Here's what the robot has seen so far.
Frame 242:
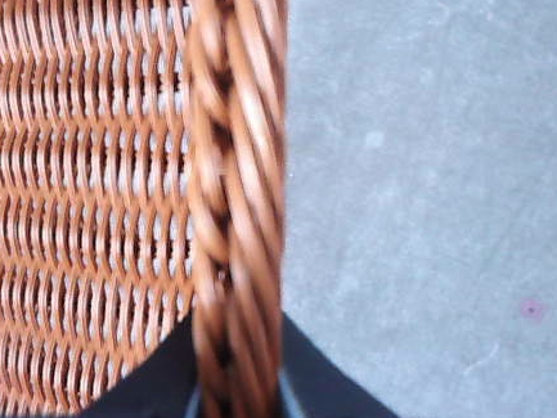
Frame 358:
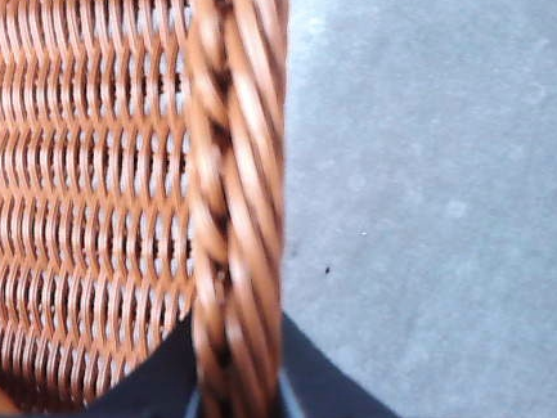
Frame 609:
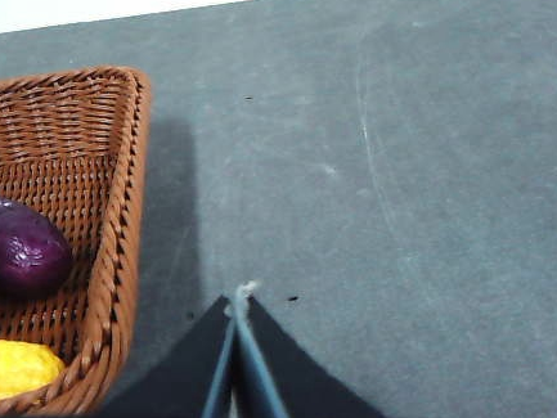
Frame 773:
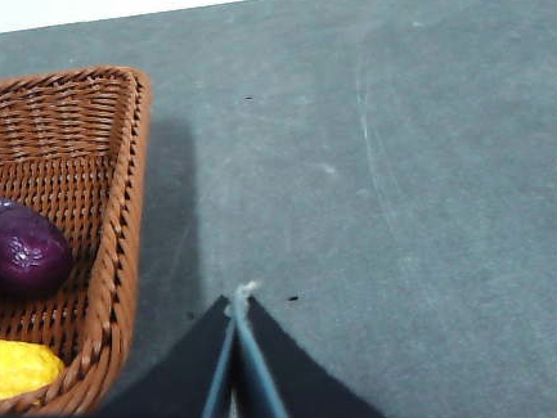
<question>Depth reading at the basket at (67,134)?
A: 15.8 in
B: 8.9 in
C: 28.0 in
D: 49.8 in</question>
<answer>A</answer>
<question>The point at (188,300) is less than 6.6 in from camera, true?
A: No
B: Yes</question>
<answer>A</answer>
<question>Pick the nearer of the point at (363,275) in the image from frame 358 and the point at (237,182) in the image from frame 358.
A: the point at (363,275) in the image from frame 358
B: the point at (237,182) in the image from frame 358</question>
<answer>B</answer>
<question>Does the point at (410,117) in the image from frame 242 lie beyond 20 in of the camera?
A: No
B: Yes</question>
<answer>A</answer>
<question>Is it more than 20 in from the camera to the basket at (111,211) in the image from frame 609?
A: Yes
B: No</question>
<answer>B</answer>
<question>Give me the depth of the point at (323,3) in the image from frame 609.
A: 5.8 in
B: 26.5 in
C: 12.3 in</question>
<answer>B</answer>
